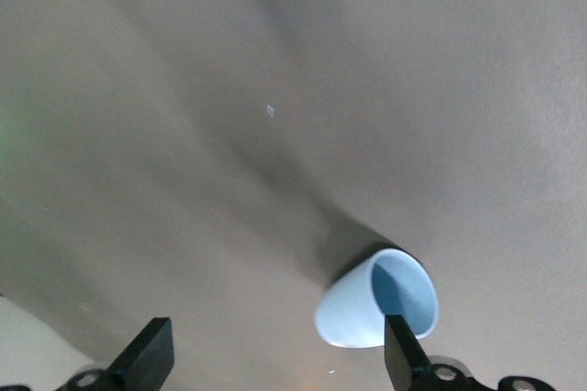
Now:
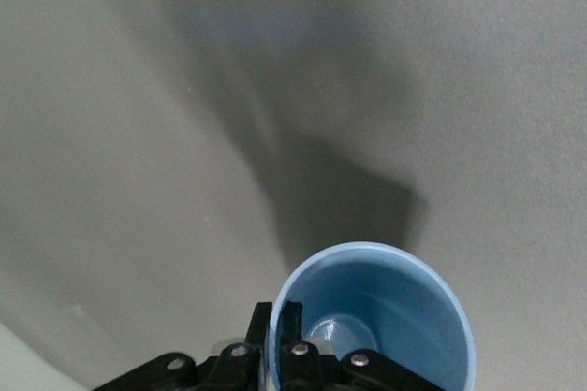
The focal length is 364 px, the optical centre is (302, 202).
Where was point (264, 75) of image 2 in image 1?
[321, 191]
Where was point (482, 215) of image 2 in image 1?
[447, 249]
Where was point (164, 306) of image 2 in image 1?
[240, 320]
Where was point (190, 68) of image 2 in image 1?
[275, 188]
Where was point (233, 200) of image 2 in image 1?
[299, 252]
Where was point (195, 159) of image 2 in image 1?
[274, 232]
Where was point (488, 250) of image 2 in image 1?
[452, 265]
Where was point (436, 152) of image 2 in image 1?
[419, 222]
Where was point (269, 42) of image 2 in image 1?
[324, 177]
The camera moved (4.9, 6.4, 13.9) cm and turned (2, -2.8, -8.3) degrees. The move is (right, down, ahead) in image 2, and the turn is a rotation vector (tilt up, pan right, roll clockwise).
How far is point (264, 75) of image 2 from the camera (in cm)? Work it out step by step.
Same point in image 1: (321, 191)
Lens distortion: small
With the camera's turn undone = (321, 191) rotated by (-2, 2.8, 8.3) degrees = (339, 208)
Disparity in y = 208 - 75 = 133 px
Pixels from centre = 208 - 202 = 6 px
Depth = (focal length · move down - pixels from centre · move ahead) / disparity = (364 · 6.4 - 6 · 13.9) / 133 = (2329.6 - 83.4) / 133 = 2246.2 / 133 = 16.9 cm
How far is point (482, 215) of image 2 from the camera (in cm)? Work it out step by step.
Same point in image 1: (447, 249)
Lens distortion: small
With the camera's turn undone = (447, 249) rotated by (-2, 2.8, 8.3) degrees = (459, 285)
Disparity in y = 285 - 215 = 70 px
Pixels from centre = 285 - 202 = 83 px
Depth = (focal length · move down - pixels from centre · move ahead) / disparity = (364 · 6.4 - 83 · 13.9) / 70 = (2329.6 - 1153.7) / 70 = 1175.9 / 70 = 16.8 cm
